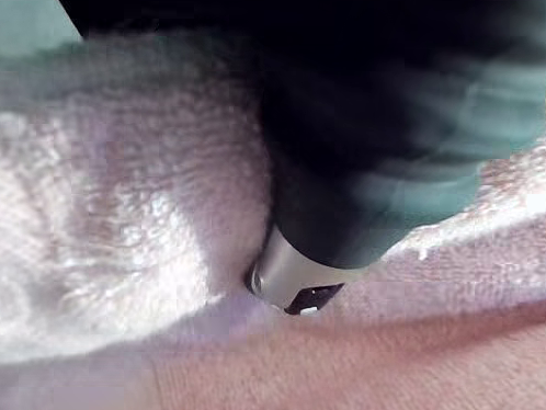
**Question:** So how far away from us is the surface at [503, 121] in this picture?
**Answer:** Its depth is about 2.4 in.

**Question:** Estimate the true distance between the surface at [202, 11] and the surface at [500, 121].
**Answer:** Around 2.5 in, point to point.

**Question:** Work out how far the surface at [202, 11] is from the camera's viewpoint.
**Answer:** I'd say 2.8 in.

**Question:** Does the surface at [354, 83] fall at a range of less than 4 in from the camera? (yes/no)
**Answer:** Yes

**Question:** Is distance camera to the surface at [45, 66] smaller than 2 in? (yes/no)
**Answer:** No

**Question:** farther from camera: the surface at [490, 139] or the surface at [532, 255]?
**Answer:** The more distant is the surface at [532, 255].

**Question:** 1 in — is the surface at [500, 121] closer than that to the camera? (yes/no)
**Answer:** No

